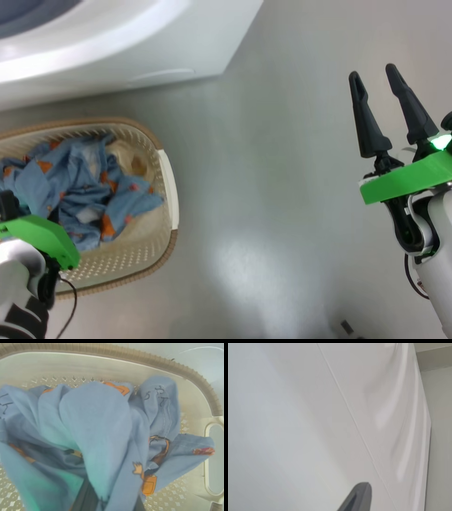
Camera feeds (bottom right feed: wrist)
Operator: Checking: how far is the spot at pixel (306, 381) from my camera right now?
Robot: 20.4 centimeters
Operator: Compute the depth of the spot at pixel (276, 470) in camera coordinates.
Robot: 26.0 centimeters
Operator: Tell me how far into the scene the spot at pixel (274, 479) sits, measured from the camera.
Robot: 27.2 centimeters
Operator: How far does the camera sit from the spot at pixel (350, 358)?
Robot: 27.7 centimeters
